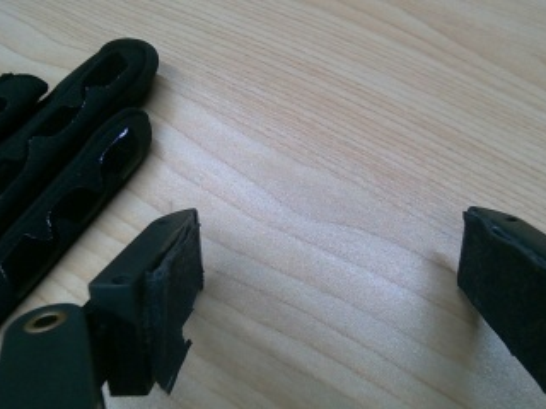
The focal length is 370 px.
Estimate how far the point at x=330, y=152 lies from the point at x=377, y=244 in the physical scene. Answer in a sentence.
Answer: The direct distance between the point at x=377, y=244 and the point at x=330, y=152 works out to 3.7 centimeters.
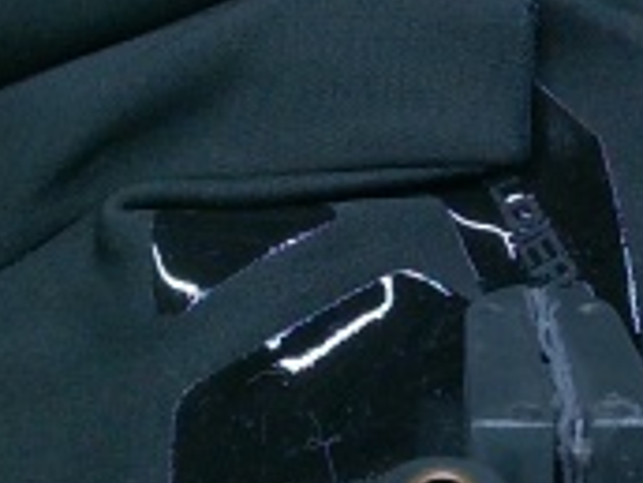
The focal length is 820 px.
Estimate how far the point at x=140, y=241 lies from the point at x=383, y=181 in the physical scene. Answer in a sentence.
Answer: The direct distance between the point at x=383, y=181 and the point at x=140, y=241 works out to 4.1 centimeters.
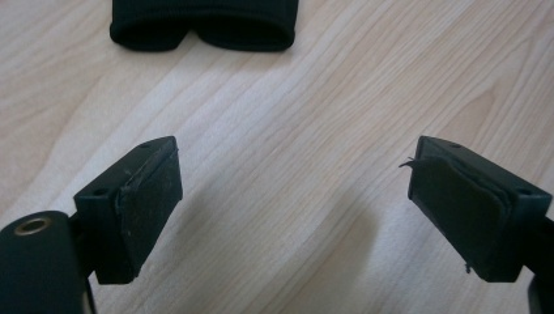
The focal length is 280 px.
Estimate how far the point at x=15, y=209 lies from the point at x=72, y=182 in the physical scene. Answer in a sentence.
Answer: The direct distance between the point at x=72, y=182 and the point at x=15, y=209 works out to 2.0 centimeters.
